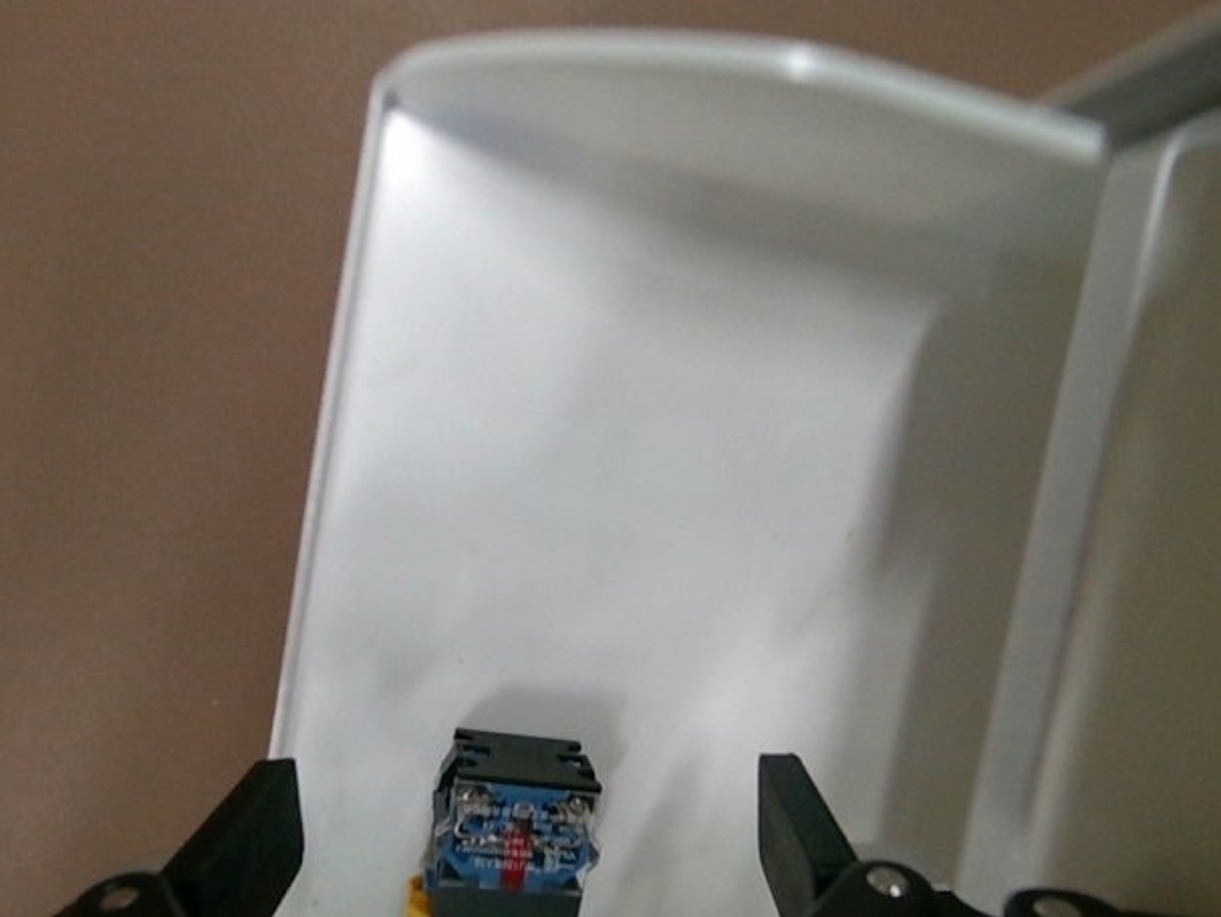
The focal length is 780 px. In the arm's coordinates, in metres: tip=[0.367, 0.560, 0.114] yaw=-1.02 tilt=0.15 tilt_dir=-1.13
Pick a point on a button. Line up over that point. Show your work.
Button: pixel (514, 847)
Where the gripper would land: (516, 700)
Error right in the picture: about -0.003 m
Error up in the picture: about -0.020 m
Picture right, in the arm's axes = (cos(yaw), sin(yaw)) = (cos(-1.02), sin(-1.02)) = (0.523, -0.852)
Picture up, in the arm's axes = (-sin(yaw), cos(yaw)) = (0.852, 0.523)
Move = error right * picture right + error up * picture up = -0.003 * (0.523, -0.852) + (-0.020) * (0.852, 0.523) = (-0.019, -0.008) m
Target = tip + move = (0.367, 0.560) + (-0.019, -0.008) = (0.348, 0.552) m
Length of the move = sqrt((-0.019)^2 + (-0.008)^2) = 0.021 m
Lined up before the move (within 0.02 m)? 0.021 >= 0.02, so no
